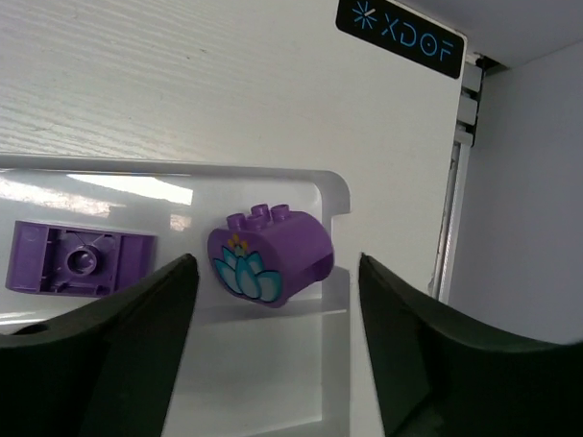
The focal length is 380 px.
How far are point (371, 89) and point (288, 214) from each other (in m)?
0.12

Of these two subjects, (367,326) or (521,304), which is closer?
(367,326)

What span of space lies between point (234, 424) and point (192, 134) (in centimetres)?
17.2

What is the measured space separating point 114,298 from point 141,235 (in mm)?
94

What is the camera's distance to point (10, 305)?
181 mm

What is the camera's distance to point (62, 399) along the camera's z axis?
62 millimetres

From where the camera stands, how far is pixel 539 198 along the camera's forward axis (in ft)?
0.90

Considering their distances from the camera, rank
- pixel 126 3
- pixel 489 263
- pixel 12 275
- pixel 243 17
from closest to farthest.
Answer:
pixel 12 275 < pixel 126 3 < pixel 243 17 < pixel 489 263

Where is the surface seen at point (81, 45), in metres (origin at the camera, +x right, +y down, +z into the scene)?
(-0.109, -0.089, 0.193)

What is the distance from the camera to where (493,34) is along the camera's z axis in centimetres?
28.5

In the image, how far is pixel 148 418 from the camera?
9.8cm

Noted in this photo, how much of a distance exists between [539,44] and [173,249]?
305 millimetres

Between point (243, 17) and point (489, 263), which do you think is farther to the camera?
point (489, 263)

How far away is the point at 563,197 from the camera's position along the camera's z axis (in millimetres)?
260

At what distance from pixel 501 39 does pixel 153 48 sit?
25.8 cm

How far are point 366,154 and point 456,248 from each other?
13.2cm

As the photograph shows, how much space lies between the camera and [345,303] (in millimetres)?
218

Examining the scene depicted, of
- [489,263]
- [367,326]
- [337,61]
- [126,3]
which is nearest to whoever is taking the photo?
[367,326]

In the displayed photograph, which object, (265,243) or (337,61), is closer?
(265,243)

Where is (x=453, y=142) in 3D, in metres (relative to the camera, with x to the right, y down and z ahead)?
(0.137, -0.064, 0.316)

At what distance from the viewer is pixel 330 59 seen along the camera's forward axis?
24.7 cm

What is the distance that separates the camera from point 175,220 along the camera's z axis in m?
0.21

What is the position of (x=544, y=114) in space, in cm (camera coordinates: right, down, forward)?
(19.3, -7.9, 28.4)
